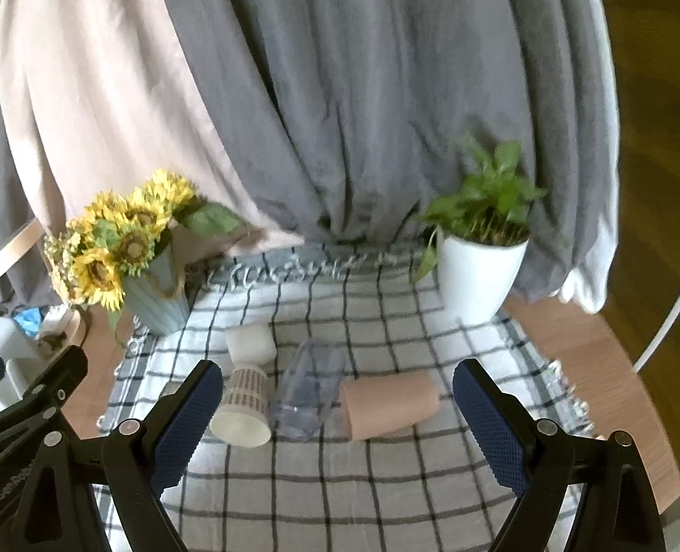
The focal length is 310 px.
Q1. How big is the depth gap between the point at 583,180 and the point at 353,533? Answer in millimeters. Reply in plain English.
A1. Something like 80 millimeters.

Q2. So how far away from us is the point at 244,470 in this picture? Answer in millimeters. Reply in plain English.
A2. Somewhere near 313 millimeters.

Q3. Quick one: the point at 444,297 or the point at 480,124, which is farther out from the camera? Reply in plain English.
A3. The point at 444,297 sits farther back.

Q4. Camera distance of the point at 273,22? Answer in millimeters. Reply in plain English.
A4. 291 millimeters, roughly.

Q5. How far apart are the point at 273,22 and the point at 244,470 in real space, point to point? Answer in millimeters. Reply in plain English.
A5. My estimate is 570 millimeters.

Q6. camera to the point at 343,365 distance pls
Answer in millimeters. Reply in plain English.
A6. The point at 343,365 sits about 430 millimeters away.

